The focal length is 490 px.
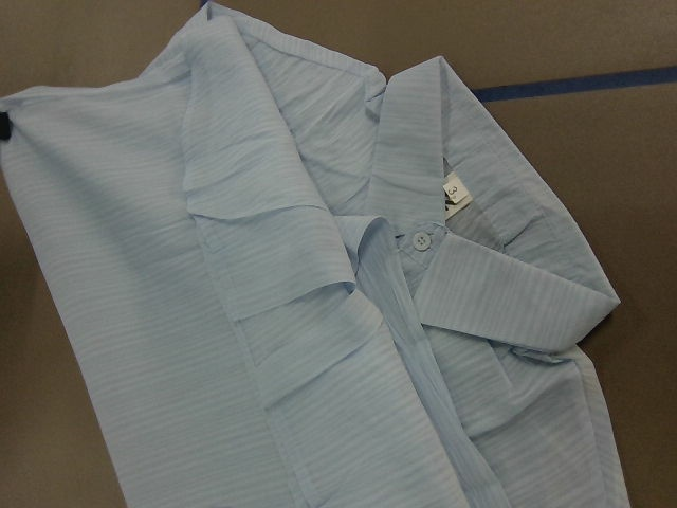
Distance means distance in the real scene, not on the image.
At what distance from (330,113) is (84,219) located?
211mm

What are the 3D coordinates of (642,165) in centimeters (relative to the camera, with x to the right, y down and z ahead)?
(17.8, -5.1, 28.8)

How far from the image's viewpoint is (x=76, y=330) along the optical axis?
36.6 cm

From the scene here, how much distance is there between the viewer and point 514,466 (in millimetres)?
281

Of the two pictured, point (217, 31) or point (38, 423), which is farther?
point (38, 423)

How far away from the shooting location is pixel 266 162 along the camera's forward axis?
13.59 inches

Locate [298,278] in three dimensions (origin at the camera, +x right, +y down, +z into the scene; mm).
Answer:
(-27, 17, 316)

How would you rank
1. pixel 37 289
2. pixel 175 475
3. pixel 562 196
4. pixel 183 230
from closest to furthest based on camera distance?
1. pixel 562 196
2. pixel 175 475
3. pixel 183 230
4. pixel 37 289

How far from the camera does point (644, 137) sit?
29.0cm

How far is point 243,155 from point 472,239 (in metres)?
0.17

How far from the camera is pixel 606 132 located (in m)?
0.30

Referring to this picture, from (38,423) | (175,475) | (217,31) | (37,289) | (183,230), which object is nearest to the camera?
(175,475)

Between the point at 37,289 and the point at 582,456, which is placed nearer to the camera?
the point at 582,456

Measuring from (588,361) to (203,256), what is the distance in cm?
26.0

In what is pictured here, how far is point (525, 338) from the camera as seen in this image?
0.29 meters

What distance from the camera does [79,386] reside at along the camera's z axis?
425 mm

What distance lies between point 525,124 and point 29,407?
0.48m

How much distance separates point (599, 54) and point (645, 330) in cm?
17.2

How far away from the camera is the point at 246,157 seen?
0.35 m

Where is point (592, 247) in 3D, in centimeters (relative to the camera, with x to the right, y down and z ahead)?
(15.0, -0.3, 29.1)

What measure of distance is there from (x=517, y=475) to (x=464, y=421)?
4.0 cm

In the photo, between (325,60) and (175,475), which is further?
(325,60)

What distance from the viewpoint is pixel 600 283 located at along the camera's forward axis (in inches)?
11.07
